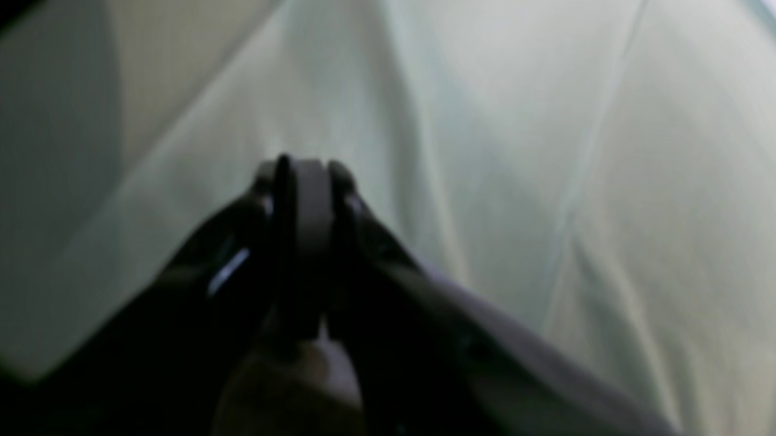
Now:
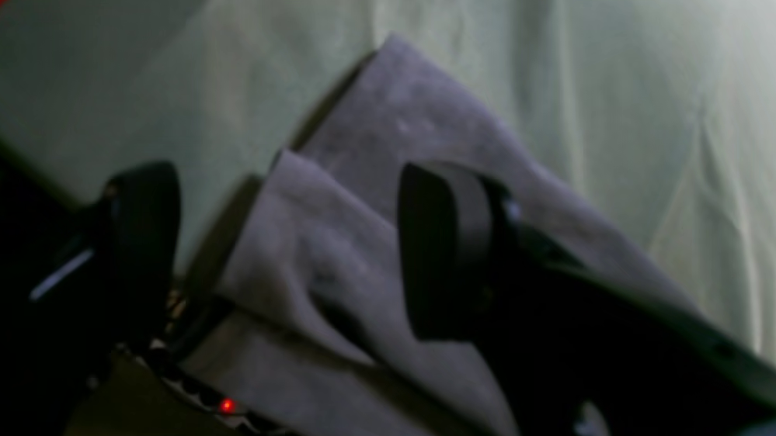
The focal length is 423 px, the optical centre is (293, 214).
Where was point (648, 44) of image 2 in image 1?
[515, 164]
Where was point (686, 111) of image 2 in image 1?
[557, 217]
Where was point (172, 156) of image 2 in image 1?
[87, 324]
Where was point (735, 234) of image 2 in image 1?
[622, 323]
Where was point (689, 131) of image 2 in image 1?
[563, 235]
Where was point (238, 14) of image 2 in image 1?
[145, 191]
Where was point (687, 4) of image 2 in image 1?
[546, 124]
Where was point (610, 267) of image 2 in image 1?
hidden
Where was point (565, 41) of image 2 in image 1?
[438, 173]
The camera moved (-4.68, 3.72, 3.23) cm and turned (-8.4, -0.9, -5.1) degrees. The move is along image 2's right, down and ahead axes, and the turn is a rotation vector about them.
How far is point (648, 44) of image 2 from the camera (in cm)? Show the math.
Same point in image 1: (515, 164)
Lens distortion: small
Without the rotation = (515, 164) rotated by (8.4, 0.9, 5.1) degrees = (536, 120)
Shift in x = 536 - 648 = -112 px
Pixels from centre = 536 - 293 = 243 px
Depth = (focal length * move right - pixels from centre * move ahead) / shift = (423 * (-4.68) - 243 * 3.23) / (-112) = (-1979.64 - 784.89) / (-112) = -2764.53 / (-112) = 24.7 cm
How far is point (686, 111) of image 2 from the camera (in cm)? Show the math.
Same point in image 1: (557, 217)
Lens distortion: small
Without the rotation = (557, 217) rotated by (8.4, 0.9, 5.1) degrees = (569, 179)
Shift in x = 569 - 686 = -117 px
Pixels from centre = 569 - 293 = 276 px
Depth = (focal length * move right - pixels from centre * move ahead) / shift = (423 * (-4.68) - 276 * 3.23) / (-117) = (-1979.64 - 891.48) / (-117) = -2871.12 / (-117) = 24.5 cm
